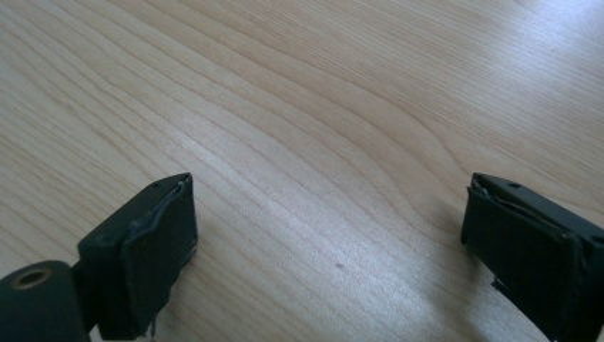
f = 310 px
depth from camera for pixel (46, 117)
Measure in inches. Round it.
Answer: 5
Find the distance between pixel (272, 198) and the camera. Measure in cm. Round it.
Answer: 11
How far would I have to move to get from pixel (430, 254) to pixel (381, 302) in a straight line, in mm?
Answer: 22
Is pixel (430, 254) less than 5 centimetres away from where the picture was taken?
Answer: no
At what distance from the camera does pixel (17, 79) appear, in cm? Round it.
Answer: 13
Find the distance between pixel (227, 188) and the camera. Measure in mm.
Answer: 109
